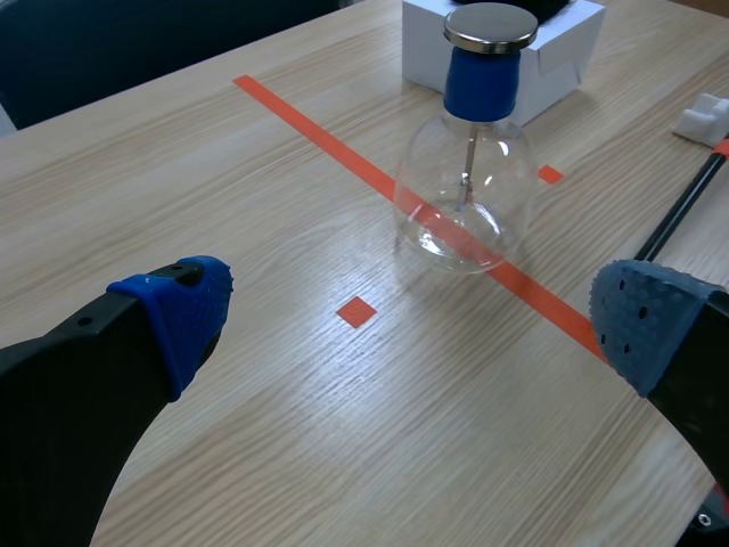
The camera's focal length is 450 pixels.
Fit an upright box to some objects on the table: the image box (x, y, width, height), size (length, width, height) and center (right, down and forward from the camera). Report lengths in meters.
clear glass jar: [393, 111, 145, 161]; [0.086, 0.043, 0.101]; [0.062, -0.043, 0.287] m

